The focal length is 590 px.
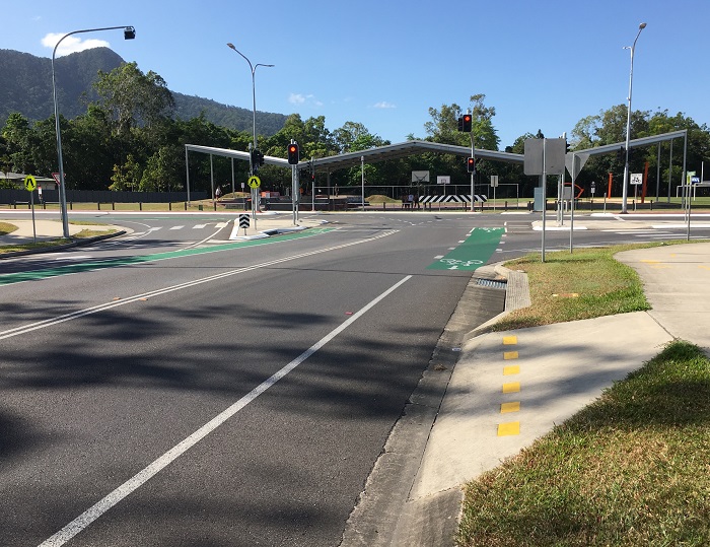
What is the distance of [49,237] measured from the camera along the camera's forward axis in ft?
90.1

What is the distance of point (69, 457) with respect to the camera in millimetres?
4418

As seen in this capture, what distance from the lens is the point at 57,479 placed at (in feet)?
13.3

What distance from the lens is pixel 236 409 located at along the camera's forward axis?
17.7ft

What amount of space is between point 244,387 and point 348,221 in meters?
36.8

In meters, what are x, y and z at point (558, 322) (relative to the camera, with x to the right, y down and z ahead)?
(2.72, 0.65, 7.92)

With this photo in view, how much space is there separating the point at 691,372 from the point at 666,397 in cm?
66

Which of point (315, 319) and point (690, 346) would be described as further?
point (315, 319)

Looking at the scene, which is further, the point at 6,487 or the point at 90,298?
the point at 90,298

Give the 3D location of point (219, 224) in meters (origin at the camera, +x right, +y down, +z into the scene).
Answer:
(-9.06, -3.26, 39.59)

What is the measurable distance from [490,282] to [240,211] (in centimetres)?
4918

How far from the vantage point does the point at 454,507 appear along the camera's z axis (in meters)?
3.51

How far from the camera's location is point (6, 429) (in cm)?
489

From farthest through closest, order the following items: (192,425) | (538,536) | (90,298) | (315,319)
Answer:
(90,298)
(315,319)
(192,425)
(538,536)

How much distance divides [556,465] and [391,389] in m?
2.56

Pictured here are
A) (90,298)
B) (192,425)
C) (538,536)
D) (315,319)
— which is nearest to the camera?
(538,536)

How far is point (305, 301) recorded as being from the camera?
1053 centimetres

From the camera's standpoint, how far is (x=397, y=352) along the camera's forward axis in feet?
24.3

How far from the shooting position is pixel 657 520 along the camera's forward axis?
296 cm

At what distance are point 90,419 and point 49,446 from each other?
0.54m

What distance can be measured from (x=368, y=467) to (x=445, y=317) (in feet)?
17.6

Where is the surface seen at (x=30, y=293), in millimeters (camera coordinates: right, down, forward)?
(-6431, 403, 11742)

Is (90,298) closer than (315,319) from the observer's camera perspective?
No
